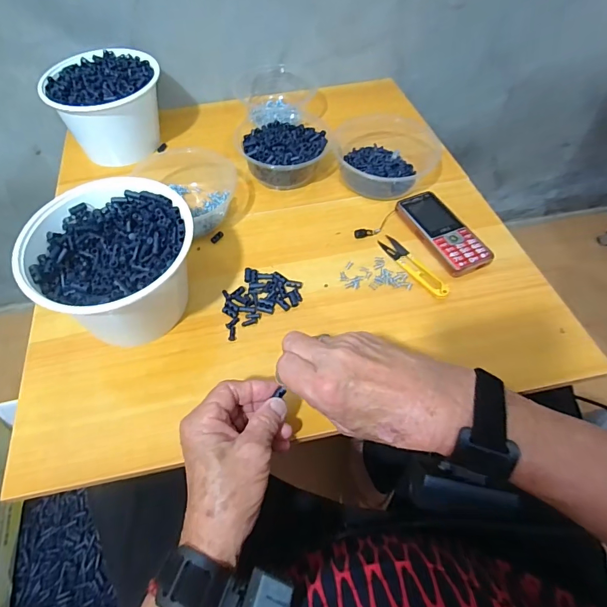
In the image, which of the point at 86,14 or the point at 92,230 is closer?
the point at 92,230

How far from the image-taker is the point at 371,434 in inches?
12.30

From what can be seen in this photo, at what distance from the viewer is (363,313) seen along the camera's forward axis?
0.481 meters

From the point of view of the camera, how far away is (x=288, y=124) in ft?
1.928

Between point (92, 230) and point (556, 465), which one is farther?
point (92, 230)

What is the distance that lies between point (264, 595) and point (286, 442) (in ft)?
0.364

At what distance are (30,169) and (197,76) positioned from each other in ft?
1.227

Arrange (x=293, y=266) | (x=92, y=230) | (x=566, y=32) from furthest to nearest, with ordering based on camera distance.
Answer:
1. (x=566, y=32)
2. (x=293, y=266)
3. (x=92, y=230)

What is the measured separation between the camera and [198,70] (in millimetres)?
649

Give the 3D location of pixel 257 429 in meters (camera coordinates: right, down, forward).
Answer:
(-0.041, 0.099, 0.339)

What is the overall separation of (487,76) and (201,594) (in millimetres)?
924

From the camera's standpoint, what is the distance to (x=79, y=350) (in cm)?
43.2

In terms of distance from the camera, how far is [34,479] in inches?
14.23

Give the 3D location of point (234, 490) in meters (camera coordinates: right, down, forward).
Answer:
(-0.052, 0.132, 0.303)

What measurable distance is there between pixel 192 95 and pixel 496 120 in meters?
0.653

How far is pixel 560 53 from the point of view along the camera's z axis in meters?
0.823

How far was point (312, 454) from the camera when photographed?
816mm

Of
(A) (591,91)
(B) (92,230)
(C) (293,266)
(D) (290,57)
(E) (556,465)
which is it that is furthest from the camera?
(A) (591,91)

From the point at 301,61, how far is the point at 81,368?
599 mm

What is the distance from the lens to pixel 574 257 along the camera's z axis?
49.40 inches

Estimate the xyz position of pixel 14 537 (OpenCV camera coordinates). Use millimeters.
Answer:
(-523, 416, 723)

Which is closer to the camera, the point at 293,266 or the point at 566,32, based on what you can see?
the point at 293,266

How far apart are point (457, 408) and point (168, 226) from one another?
30.1cm
